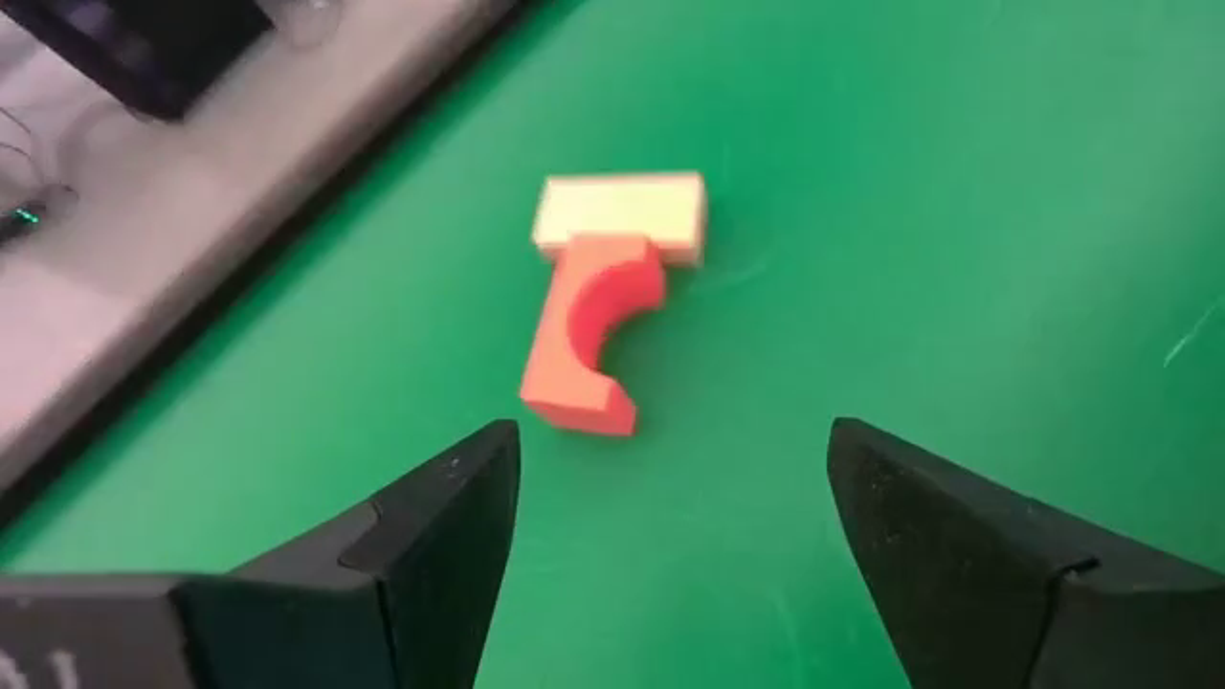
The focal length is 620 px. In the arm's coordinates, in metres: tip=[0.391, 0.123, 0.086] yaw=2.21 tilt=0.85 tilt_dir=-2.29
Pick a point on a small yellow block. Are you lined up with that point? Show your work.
Small yellow block: pixel (647, 207)
Spot straight below the gripper: (720, 541)
Gap right in the image ~ -0.015 m
Gap up in the image ~ 0.112 m
Image right, in the arm's axes = (cos(yaw), sin(yaw)) = (cos(2.21), sin(2.21)) = (-0.597, 0.803)
Image up, in the arm's axes = (-sin(yaw), cos(yaw)) = (-0.803, -0.597)
Move = gap right * image right + gap up * image up = -0.015 * (-0.597, 0.803) + 0.112 * (-0.803, -0.597) = (-0.081, -0.079) m
New position = tip + move = (0.391, 0.123) + (-0.081, -0.079) = (0.310, 0.044) m
Length of the move = sqrt((-0.081)**2 + (-0.079)**2) = 0.113 m
Lined up (within 0.02 m)? 0.113 >= 0.02, so no
